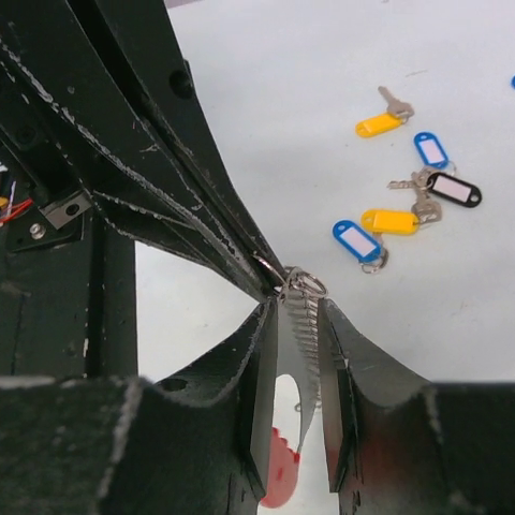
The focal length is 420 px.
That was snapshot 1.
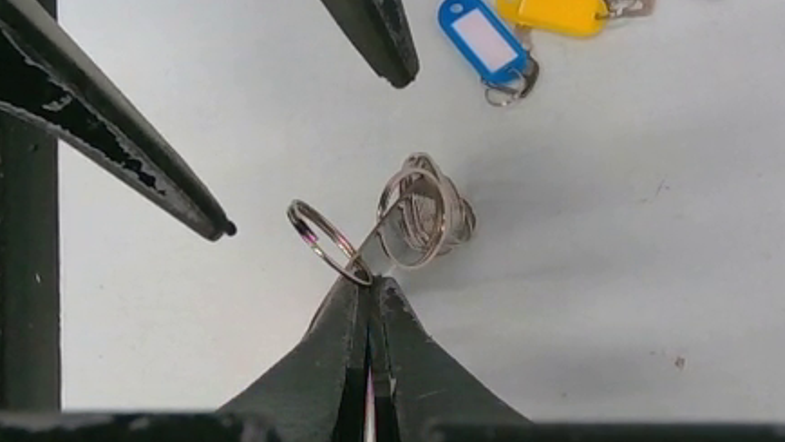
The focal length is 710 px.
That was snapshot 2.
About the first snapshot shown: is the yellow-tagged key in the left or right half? right
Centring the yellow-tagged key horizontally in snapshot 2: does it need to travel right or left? left
